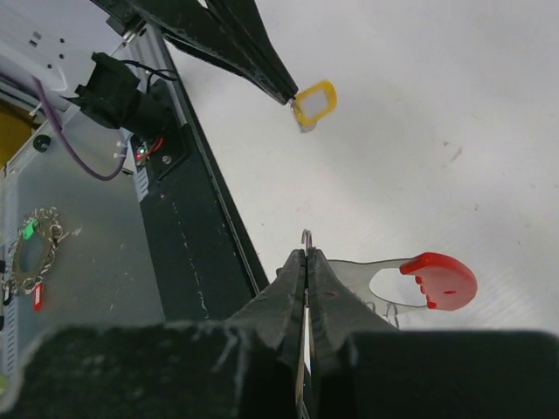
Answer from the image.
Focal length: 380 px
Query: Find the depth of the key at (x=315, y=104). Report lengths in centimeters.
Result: 24.8 cm
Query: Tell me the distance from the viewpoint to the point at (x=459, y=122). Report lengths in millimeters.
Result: 351 mm
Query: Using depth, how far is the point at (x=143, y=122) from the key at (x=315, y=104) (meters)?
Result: 0.428 m
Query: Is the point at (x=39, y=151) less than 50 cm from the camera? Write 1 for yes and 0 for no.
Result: 0
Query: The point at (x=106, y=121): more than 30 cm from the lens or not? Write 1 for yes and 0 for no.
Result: 1
